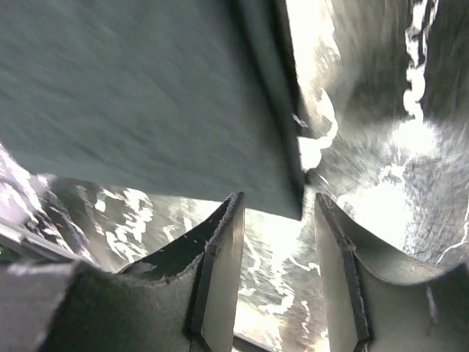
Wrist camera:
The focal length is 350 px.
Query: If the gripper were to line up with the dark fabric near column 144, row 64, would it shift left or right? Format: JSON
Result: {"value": "left"}
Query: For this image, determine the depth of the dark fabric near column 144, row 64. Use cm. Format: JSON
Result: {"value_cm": 18.3}
